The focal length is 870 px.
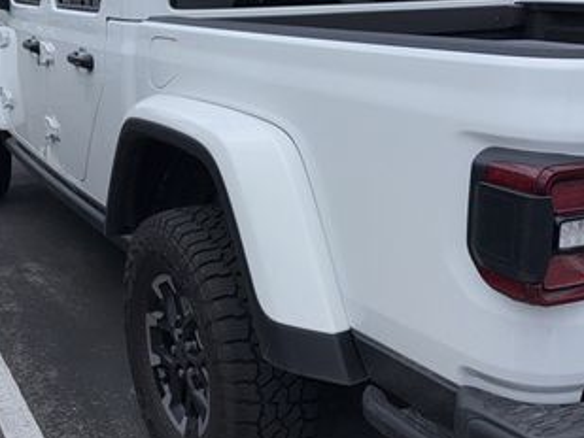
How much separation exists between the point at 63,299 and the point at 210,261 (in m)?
2.07

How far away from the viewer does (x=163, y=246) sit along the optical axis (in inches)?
104

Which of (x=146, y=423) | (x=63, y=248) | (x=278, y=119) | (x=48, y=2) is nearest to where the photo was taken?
(x=278, y=119)

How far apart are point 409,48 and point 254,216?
59 cm

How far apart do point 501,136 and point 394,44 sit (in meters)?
0.45

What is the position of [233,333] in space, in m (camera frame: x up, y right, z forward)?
(-0.32, -0.16, 2.42)

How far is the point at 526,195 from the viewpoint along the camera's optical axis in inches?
64.6

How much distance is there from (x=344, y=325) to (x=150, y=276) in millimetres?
881

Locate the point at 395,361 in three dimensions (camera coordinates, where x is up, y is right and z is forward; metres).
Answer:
(-0.32, 0.23, 2.02)

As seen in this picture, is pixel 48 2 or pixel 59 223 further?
pixel 59 223

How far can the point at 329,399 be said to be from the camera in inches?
132

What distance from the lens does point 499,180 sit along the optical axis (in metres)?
1.69

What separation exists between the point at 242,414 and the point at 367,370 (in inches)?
18.3

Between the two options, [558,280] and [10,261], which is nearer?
[558,280]

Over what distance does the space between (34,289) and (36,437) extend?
149cm

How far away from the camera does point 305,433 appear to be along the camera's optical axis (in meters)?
2.53

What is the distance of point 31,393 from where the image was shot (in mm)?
3385

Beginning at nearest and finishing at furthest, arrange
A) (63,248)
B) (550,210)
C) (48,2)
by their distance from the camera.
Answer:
(550,210), (48,2), (63,248)

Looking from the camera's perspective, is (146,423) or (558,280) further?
(146,423)

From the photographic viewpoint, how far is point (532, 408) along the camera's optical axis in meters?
1.78

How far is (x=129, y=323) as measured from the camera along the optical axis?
2973 mm

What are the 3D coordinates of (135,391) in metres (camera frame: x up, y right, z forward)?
(-0.63, -0.57, 3.18)

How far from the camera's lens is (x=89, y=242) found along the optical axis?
5191mm
